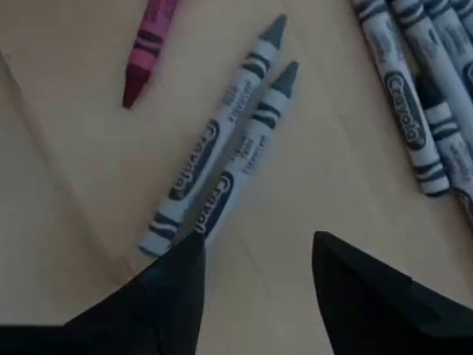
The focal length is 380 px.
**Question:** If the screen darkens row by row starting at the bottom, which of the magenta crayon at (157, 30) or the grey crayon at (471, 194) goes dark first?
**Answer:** The grey crayon

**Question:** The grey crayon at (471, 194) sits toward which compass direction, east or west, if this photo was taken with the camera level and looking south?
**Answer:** West

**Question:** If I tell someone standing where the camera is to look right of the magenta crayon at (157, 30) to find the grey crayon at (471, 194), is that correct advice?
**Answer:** Yes

